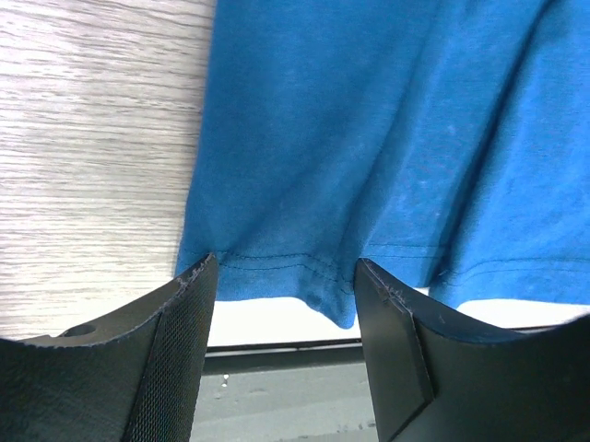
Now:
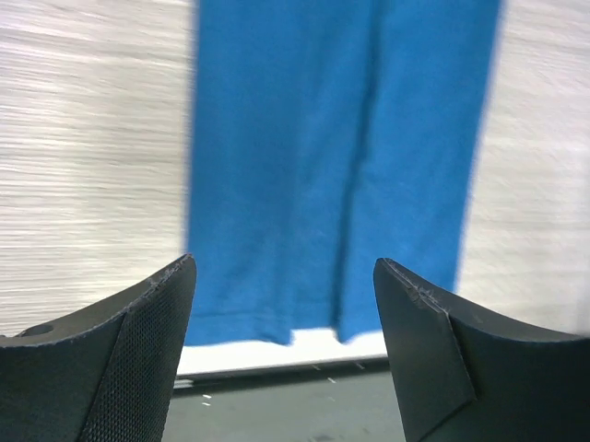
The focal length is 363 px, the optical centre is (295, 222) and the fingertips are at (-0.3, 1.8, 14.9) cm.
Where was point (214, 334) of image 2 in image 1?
[236, 288]
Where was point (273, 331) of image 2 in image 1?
[325, 294]
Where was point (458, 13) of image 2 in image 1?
out of view
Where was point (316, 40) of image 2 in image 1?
out of view
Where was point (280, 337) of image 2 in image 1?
[332, 307]
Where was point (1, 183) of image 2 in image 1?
out of view
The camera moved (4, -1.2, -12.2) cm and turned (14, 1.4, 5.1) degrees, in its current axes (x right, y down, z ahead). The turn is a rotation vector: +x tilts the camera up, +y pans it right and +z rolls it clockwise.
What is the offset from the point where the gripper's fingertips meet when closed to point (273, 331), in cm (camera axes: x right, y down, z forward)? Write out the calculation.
In image 1: (325, 294)
Lens distortion: small
Without the rotation = (325, 294) rotated by (-14, -1.4, -5.1) degrees = (329, 390)
Parallax in y = 390 - 331 = 59 px
Pixels from centre = 390 - 222 = 168 px
Depth = (focal length * move down - pixels from centre * move ahead) / parallax = (363 * (-1.2) - 168 * (-12.2)) / 59 = (-435.6 - (-2049.6)) / 59 = 1614 / 59 = 27.4 cm
Right of the camera = (x - centre x) * depth / focal length = (273 - 295) * 27.4 / 363 = -1.7 cm
Down from the camera = (y - centre y) * depth / focal length = (331 - 222) * 27.4 / 363 = 8.2 cm
Offset = (right, down, depth) - fingertips = (-1.7, 8.2, 27.4) - (-0.3, 1.8, 14.9) = (-1.4, 6.4, 12.5) cm
Between the fingers? no
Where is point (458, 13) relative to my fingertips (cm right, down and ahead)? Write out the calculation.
In image 1: out of view, so can't triangulate
Depth ~ 26.9 cm
Right of the camera ~ 12.2 cm
Down from the camera ~ -15.8 cm
Offset = (right, down, depth) - fingertips = (12.2, -15.8, 26.9) - (-0.3, 1.8, 14.9) = (12.5, -17.6, 12.0) cm
Between the fingers? no
